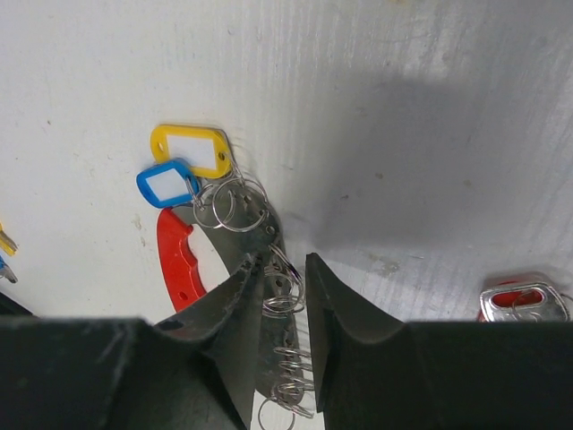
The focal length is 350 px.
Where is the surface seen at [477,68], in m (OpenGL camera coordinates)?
(0.054, 0.042, -0.098)

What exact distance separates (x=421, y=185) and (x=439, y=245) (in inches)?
0.94

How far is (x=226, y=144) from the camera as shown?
0.498 ft

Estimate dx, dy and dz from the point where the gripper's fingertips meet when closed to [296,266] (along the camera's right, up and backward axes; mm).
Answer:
(6, -6, -17)

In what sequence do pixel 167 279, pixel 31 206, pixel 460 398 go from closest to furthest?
pixel 460 398, pixel 167 279, pixel 31 206

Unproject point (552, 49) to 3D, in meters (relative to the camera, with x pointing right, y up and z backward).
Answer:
(0.068, 0.043, -0.089)

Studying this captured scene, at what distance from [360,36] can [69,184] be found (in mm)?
212

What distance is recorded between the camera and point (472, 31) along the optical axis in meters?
0.095

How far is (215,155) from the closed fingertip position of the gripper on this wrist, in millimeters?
55

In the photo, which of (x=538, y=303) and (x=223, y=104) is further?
(x=223, y=104)

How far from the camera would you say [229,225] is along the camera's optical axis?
16.8 cm

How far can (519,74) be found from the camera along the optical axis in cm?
9.4

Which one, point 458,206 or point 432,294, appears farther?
point 432,294

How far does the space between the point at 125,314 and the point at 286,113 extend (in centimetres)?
23.2

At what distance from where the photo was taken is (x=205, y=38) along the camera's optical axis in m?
0.134

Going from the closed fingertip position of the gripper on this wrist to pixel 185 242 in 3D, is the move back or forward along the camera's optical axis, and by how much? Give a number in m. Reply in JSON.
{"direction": "forward", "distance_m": 0.045}

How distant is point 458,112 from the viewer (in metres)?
0.105

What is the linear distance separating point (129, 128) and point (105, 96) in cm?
2.0

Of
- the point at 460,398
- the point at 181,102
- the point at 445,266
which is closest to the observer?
the point at 460,398

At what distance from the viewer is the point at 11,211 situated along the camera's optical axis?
0.299 metres

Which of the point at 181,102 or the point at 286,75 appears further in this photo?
the point at 181,102

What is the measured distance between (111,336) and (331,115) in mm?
108

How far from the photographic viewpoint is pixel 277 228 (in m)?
0.160

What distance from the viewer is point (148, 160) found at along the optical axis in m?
0.183

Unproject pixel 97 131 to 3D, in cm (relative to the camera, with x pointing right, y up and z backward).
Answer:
(-10.6, 4.8, -19.2)

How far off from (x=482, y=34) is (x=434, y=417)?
10.1 centimetres

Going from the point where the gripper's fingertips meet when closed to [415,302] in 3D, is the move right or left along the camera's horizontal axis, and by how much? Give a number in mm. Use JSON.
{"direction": "right", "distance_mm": 54}
